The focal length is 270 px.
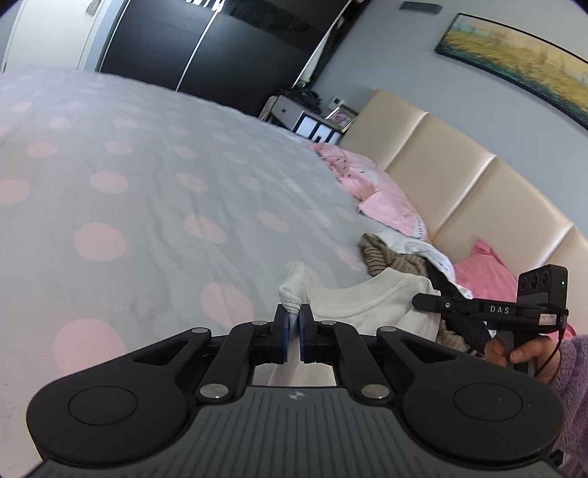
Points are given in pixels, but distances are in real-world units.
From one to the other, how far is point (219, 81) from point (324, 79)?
3.065 ft

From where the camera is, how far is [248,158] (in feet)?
2.662

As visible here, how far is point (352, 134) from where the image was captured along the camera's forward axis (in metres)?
1.676

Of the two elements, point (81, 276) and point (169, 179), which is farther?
point (169, 179)

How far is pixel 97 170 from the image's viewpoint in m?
0.383

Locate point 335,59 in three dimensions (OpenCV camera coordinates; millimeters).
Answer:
(362, -1709, 2070)

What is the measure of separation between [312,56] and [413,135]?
136.9 centimetres

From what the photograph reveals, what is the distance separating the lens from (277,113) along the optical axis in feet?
6.131

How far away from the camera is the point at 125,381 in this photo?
5.6 centimetres

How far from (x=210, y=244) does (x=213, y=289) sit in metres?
0.092

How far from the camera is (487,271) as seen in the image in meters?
0.816

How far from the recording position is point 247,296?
373 millimetres

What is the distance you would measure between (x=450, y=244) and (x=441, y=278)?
2.170 ft

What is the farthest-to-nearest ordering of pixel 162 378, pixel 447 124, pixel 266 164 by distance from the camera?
pixel 447 124 > pixel 266 164 > pixel 162 378

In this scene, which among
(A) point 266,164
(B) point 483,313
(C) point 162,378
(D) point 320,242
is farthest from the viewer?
(A) point 266,164

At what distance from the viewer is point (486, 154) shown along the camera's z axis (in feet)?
3.242

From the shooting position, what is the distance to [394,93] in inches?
60.55

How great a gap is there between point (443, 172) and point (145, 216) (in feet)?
4.189

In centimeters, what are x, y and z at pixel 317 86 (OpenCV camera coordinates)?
(20.2, -147.0, 221.7)

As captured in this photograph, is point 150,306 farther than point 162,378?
Yes

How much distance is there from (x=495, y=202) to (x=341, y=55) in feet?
6.250

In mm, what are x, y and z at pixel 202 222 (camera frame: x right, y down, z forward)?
(-158, -41, 446)

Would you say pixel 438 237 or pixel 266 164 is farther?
pixel 438 237
